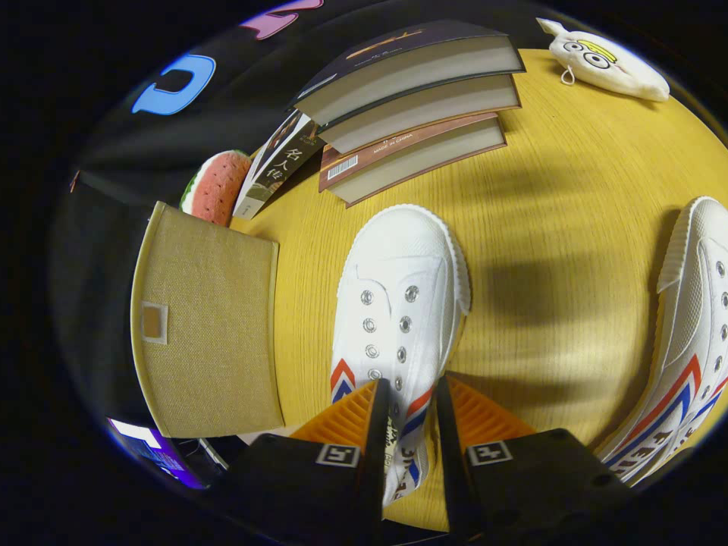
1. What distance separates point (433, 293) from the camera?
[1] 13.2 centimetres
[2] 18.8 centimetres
[1]
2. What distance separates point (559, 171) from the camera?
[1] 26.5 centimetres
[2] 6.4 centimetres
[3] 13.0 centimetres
[3]
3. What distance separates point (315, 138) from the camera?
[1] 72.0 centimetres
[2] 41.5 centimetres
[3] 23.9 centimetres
[3]
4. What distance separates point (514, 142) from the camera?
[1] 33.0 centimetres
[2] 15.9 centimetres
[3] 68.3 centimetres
[2]
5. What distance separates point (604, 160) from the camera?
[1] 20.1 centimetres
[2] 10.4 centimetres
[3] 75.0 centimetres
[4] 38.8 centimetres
[2]
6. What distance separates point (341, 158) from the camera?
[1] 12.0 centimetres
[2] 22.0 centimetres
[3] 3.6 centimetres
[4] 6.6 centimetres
[2]
